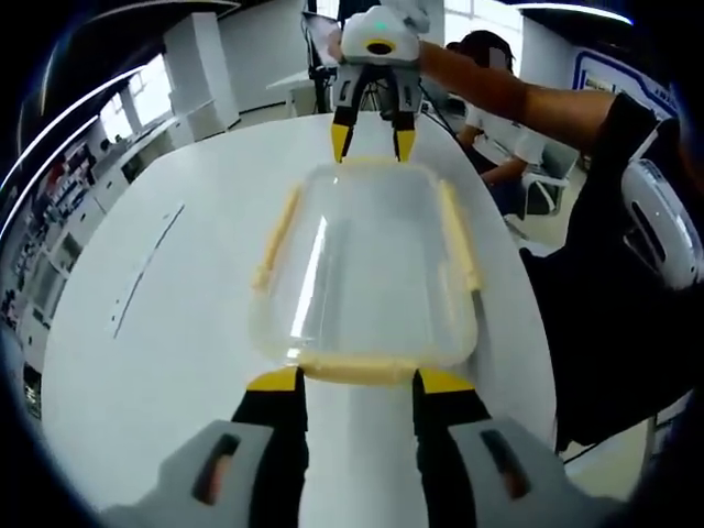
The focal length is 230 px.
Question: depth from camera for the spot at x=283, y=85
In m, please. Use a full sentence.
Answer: From the lens, the spot at x=283, y=85 is about 1.537 meters away.

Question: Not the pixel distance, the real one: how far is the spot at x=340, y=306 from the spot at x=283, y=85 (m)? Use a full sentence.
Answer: The real-world distance between the spot at x=340, y=306 and the spot at x=283, y=85 is approximately 2.187 meters.

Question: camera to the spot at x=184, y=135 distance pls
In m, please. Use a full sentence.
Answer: The camera sees the spot at x=184, y=135 at a depth of 1.929 meters.

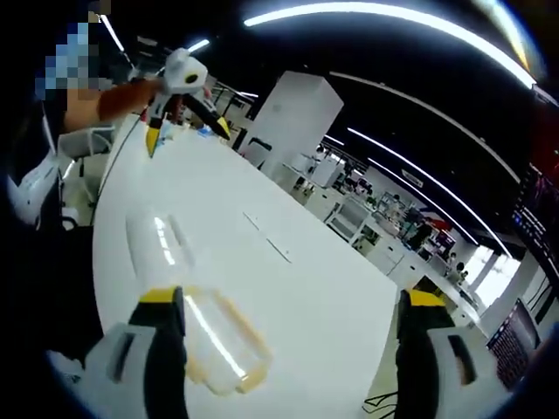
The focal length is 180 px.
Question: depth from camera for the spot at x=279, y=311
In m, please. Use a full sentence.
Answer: From the lens, the spot at x=279, y=311 is about 0.396 meters away.

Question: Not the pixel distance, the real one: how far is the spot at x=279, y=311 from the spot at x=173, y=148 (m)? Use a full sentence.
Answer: The real-world distance between the spot at x=279, y=311 and the spot at x=173, y=148 is approximately 1.100 meters.

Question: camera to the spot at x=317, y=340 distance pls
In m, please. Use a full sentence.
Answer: The camera sees the spot at x=317, y=340 at a depth of 0.360 meters.

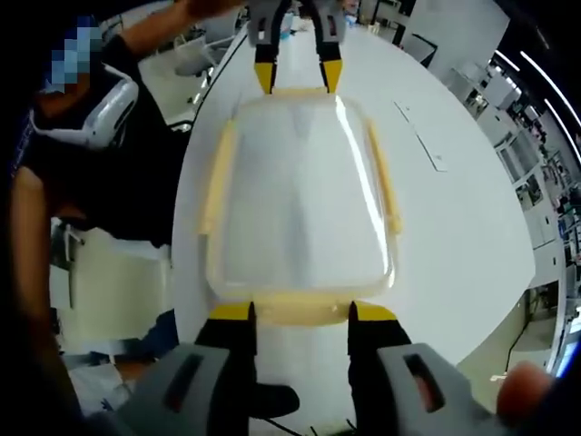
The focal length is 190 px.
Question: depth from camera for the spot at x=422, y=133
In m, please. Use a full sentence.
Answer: From the lens, the spot at x=422, y=133 is about 0.419 meters away.

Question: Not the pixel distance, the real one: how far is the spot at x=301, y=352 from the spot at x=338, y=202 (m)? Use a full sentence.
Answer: The real-world distance between the spot at x=301, y=352 and the spot at x=338, y=202 is approximately 0.243 meters.

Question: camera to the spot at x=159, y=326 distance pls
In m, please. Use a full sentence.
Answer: The camera sees the spot at x=159, y=326 at a depth of 0.433 meters.

